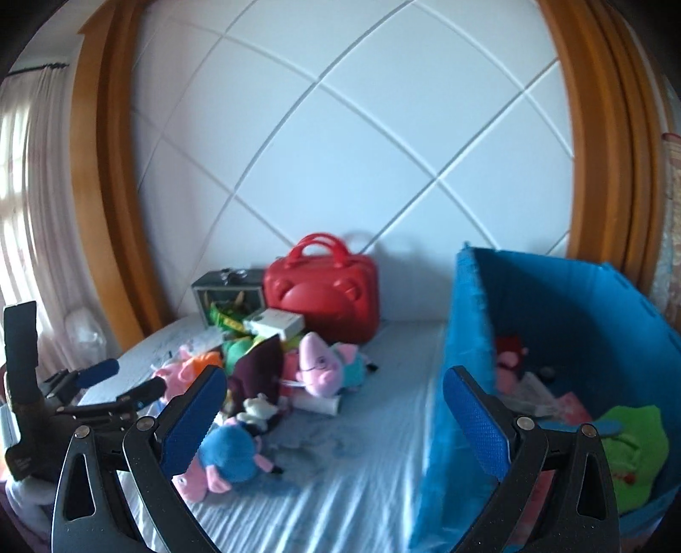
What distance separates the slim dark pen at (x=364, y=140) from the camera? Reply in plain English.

I can't see the slim dark pen here.

Find the blue fabric bin. Give the pixel, then the depth in centimeters.

(x=553, y=323), 47.3cm

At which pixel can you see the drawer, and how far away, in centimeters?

I can't tell, because I don't see any drawer.

